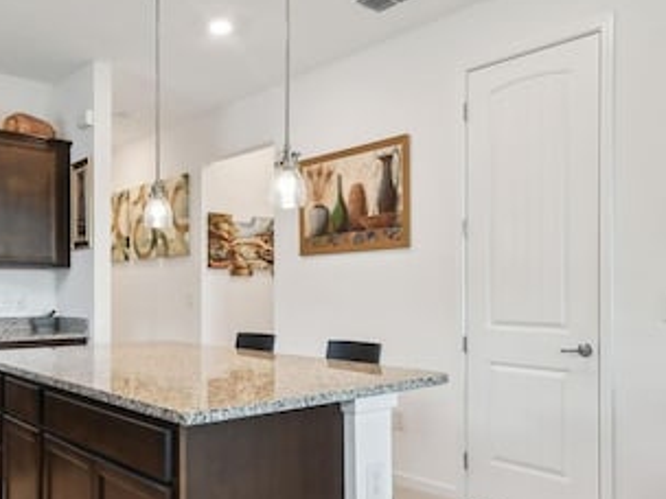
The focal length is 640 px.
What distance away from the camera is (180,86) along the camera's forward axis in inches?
192

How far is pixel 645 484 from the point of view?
2.89m

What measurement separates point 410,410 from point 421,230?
106 centimetres

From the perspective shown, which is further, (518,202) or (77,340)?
(77,340)

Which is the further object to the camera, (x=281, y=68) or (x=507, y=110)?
(x=281, y=68)

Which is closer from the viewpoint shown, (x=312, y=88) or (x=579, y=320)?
(x=579, y=320)

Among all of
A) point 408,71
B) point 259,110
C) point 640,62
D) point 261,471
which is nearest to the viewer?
point 261,471

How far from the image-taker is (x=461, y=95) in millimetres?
3679

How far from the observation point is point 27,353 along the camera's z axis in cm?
275

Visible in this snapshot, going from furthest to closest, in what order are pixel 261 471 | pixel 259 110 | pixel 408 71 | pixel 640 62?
pixel 259 110, pixel 408 71, pixel 640 62, pixel 261 471

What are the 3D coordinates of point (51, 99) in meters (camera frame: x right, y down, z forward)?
(-2.18, -1.15, 4.84)

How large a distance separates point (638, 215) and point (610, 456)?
109 cm

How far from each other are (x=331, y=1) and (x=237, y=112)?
73.4 inches

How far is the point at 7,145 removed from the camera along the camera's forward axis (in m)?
4.26

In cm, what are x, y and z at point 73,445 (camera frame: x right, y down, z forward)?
(-83, 62, 196)

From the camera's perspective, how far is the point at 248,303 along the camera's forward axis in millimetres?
5747

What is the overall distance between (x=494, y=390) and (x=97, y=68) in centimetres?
330

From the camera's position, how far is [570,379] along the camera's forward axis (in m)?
3.15

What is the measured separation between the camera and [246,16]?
370 centimetres

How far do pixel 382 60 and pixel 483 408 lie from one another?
2.18m

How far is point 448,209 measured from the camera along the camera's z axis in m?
3.71

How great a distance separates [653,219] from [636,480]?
1.15 metres

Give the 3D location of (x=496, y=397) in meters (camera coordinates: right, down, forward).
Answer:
(0.84, 0.78, 3.43)
